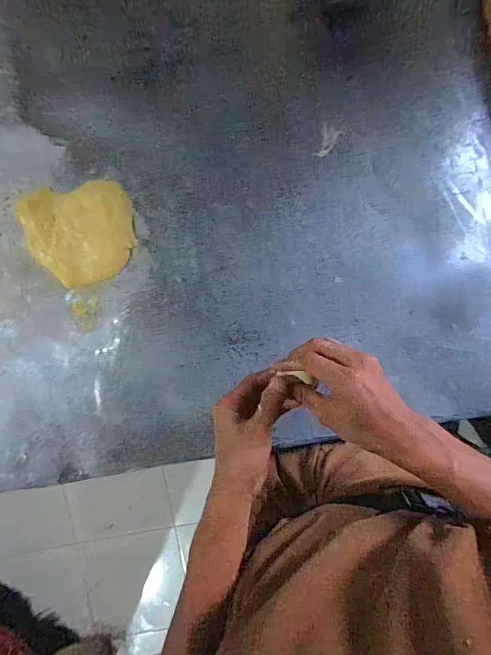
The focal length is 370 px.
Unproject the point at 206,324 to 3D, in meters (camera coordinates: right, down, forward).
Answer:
(-0.049, -0.003, 0.468)

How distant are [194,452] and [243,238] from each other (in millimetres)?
276

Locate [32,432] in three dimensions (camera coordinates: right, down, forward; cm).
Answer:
(-28.2, 13.8, 48.8)

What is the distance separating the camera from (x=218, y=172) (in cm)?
46.6

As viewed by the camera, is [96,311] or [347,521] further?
[96,311]

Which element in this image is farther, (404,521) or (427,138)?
(427,138)

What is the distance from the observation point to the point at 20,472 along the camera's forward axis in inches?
19.17

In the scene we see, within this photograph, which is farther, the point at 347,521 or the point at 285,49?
the point at 285,49

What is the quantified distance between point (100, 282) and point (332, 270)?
0.29 metres

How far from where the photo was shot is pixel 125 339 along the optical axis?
0.47m

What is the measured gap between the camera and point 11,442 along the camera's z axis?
49.1 cm

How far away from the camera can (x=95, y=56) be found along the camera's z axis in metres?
0.48

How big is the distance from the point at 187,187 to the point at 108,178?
0.10 meters

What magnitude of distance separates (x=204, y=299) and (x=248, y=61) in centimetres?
31.5

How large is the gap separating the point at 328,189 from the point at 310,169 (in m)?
0.03

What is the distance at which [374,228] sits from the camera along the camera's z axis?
462 millimetres

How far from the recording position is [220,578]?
0.34 meters

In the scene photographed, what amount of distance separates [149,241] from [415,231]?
1.098 feet

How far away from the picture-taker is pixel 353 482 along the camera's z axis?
0.40 meters

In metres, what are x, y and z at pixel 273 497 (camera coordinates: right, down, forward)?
(0.032, 0.192, 0.416)

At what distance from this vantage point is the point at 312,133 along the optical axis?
0.46 meters
